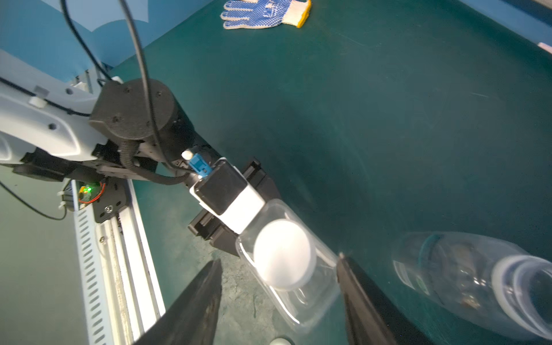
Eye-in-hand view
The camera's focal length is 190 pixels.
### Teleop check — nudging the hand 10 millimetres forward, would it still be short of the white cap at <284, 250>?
Yes.

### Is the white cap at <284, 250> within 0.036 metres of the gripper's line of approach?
Yes.

